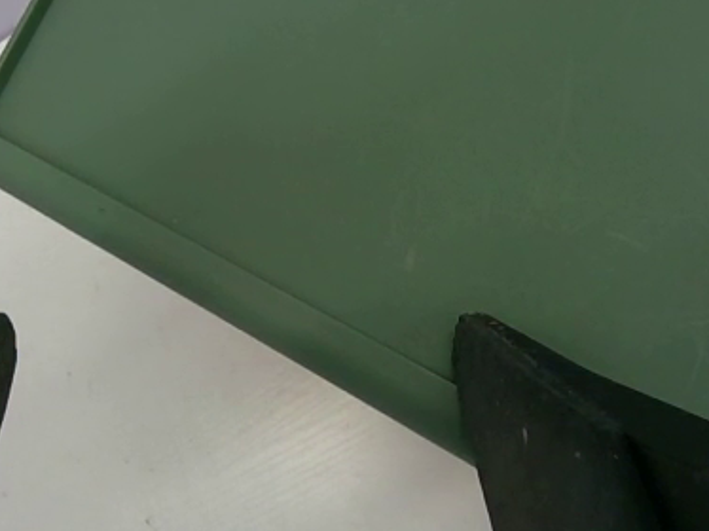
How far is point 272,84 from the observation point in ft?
0.576

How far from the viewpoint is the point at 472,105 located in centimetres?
16.7

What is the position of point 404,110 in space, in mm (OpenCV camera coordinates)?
(11, -35, 169)

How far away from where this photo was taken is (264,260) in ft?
0.553

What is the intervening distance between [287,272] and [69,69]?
3.22 inches

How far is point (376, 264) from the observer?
0.539ft

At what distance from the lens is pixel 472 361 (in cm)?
14.5

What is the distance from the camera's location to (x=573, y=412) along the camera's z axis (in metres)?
0.097

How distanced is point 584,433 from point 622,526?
1.2 centimetres

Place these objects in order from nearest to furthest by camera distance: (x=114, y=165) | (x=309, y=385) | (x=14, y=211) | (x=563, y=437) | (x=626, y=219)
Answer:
(x=563, y=437), (x=626, y=219), (x=114, y=165), (x=309, y=385), (x=14, y=211)

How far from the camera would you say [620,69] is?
16.2 cm

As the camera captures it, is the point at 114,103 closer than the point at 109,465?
Yes

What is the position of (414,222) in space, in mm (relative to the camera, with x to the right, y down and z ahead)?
(13, -9, 164)

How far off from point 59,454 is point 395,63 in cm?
31.8

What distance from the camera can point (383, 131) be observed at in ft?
0.555

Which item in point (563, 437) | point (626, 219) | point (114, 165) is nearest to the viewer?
point (563, 437)

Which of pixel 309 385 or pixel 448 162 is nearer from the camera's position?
pixel 448 162

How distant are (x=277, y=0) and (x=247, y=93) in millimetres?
25

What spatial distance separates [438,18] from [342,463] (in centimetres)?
25.0

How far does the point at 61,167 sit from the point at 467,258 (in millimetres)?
103

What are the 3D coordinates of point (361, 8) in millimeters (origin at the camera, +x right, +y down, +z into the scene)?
(1, -61, 175)

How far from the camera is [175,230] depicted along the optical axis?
0.173 m

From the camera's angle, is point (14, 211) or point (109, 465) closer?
point (109, 465)
